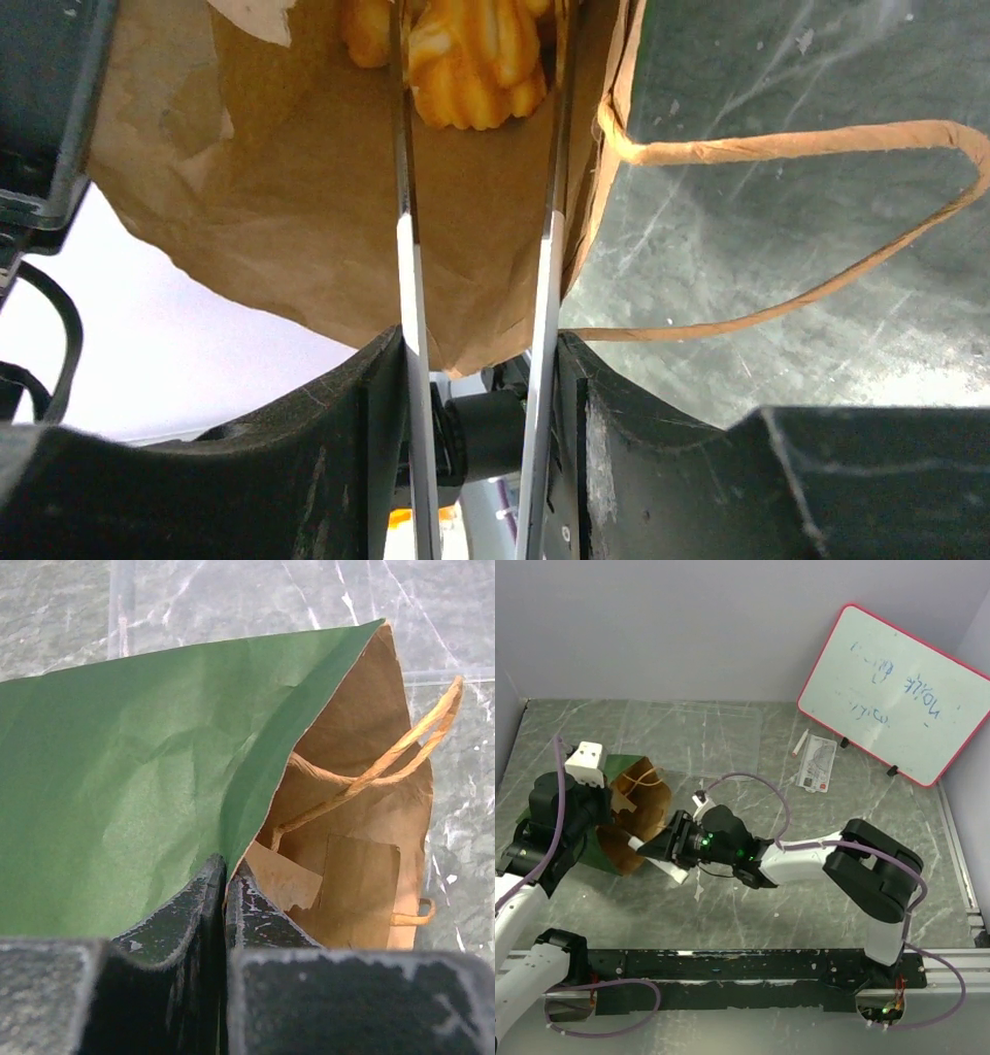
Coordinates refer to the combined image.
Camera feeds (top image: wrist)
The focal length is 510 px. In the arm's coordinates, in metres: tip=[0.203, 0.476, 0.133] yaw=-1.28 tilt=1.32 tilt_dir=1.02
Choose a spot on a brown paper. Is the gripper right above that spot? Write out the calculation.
Brown paper: pixel (304, 210)
Spot straight below the gripper: (779, 320)
Gap right in the picture ≈ -0.083 m
Gap up in the picture ≈ 0.043 m
Picture right, in the arm's axes = (cos(yaw), sin(yaw)) = (cos(-1.28), sin(-1.28)) = (0.287, -0.958)
Picture up, in the arm's axes = (-sin(yaw), cos(yaw)) = (0.958, 0.287)
Move = gap right × picture right + gap up × picture up = -0.083 × (0.287, -0.958) + 0.043 × (0.958, 0.287) = (0.017, 0.092) m
Target = tip + move = (0.203, 0.476) + (0.017, 0.092) = (0.220, 0.568) m
Length of the move = √(0.017² + 0.092²) = 0.094 m
Lined up (within 0.02 m)? 0.094 ≥ 0.02, so no
